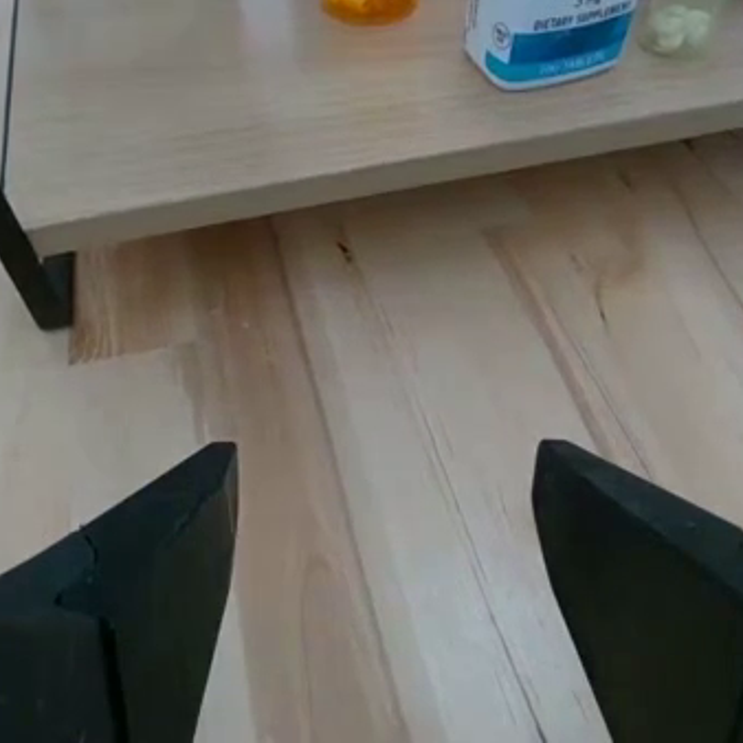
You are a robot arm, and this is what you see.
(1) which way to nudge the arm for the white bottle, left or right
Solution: Right
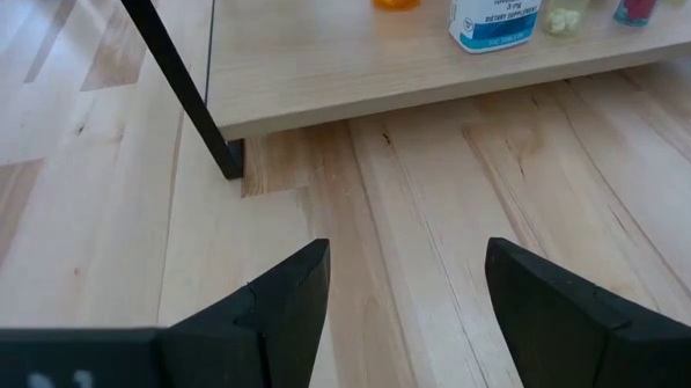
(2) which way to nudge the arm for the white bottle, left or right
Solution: Right
